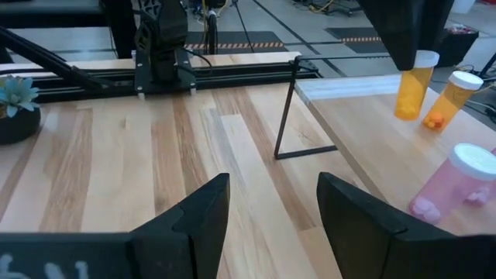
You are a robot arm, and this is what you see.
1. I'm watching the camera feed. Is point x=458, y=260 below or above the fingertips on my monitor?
below
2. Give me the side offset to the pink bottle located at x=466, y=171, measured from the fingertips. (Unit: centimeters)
12.0 centimeters to the right
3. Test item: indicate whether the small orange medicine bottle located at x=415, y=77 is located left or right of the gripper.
right
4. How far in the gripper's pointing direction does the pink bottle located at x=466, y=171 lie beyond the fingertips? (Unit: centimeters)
4.1 centimeters
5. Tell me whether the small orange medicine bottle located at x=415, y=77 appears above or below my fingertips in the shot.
above
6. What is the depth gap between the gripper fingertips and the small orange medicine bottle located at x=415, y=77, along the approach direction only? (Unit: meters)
0.138 meters
